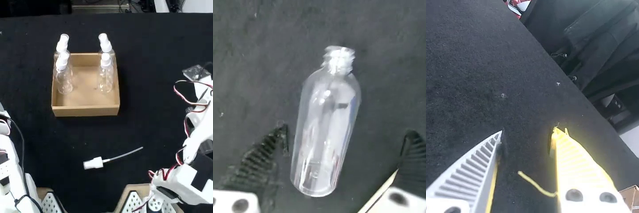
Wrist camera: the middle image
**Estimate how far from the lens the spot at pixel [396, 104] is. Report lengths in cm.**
17.5

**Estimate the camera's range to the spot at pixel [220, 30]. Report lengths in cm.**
14.0

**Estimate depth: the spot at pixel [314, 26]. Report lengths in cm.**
14.4

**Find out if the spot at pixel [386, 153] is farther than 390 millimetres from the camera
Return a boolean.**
false

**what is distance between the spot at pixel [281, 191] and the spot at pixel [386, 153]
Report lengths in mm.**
111

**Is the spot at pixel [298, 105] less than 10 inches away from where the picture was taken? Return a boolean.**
true

